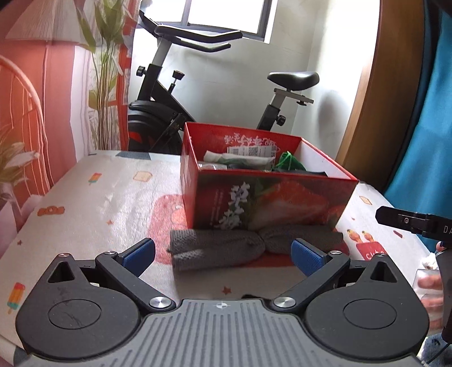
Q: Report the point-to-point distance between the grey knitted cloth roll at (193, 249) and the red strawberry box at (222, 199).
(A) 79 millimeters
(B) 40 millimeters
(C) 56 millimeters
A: A
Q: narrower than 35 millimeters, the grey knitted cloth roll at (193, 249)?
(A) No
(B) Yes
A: A
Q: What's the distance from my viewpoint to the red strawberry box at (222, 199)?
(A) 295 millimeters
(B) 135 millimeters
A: A
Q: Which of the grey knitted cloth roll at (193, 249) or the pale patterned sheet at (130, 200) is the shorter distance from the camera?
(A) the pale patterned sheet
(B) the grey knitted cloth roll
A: B
